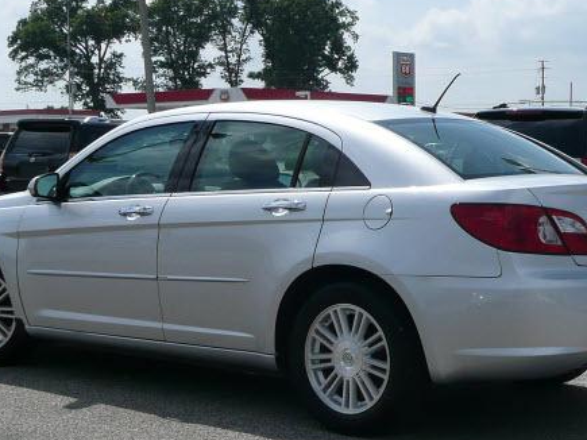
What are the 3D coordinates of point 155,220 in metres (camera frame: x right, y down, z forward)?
(-0.74, 0.00, 6.61)

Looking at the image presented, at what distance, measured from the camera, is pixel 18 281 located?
24.0 ft

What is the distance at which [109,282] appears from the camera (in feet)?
22.4

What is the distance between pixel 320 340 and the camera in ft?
19.4

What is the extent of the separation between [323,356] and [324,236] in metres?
0.59

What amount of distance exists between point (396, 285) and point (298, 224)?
0.66 meters

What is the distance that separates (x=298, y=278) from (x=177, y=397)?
4.07 feet

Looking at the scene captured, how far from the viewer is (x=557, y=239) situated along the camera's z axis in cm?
549

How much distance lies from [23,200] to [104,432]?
6.78ft

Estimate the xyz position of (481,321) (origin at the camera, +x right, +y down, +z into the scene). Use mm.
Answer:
(831, 451, 5387)

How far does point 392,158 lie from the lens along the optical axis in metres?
5.87

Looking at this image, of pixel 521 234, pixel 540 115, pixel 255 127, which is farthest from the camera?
pixel 540 115

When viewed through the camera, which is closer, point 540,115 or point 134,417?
point 134,417

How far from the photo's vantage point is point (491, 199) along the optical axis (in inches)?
216

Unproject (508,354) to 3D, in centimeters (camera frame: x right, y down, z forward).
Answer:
(95, 59, 538)

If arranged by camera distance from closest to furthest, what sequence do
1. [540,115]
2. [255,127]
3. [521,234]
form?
1. [521,234]
2. [255,127]
3. [540,115]

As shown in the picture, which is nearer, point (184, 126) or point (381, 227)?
point (381, 227)

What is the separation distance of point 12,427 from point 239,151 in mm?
1824

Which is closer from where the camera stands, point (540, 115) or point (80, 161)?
point (80, 161)

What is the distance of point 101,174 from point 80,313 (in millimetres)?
826

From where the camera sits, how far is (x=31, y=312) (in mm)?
7273

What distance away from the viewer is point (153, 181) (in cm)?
684

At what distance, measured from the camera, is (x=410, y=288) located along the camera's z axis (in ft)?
18.2
